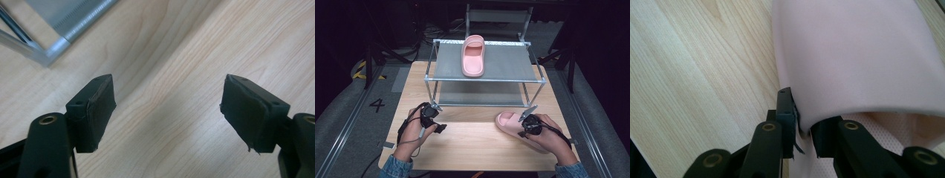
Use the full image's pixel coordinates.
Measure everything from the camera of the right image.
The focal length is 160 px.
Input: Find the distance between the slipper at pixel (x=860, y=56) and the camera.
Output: 55mm
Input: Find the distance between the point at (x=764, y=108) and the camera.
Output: 140mm
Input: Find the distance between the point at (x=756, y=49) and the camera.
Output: 141mm
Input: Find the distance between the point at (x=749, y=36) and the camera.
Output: 141mm
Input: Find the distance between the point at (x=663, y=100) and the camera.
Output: 139mm
